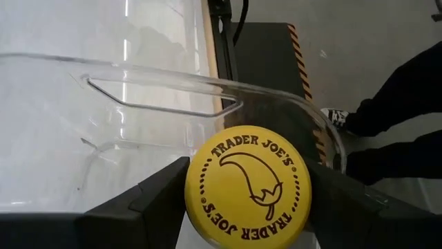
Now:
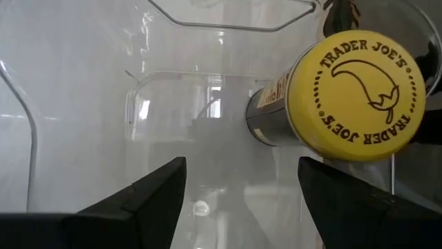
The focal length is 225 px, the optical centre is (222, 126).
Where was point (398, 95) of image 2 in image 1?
moved
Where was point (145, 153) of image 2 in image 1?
hidden
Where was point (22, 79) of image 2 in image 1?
out of view
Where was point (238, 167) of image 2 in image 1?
hidden
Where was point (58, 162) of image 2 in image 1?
out of view
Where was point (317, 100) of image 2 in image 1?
moved
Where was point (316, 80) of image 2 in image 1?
moved
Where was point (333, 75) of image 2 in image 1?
moved
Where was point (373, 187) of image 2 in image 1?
on the gripper
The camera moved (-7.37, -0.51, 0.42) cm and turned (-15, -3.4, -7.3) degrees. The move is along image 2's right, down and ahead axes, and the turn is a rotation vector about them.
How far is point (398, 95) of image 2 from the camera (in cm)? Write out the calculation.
Match in image 1: it moved, so can't triangulate
Depth by eye ≈ 7.5 cm
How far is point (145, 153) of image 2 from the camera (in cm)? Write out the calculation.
Match in image 1: hidden, so can't triangulate
Depth by eye ≈ 18.2 cm
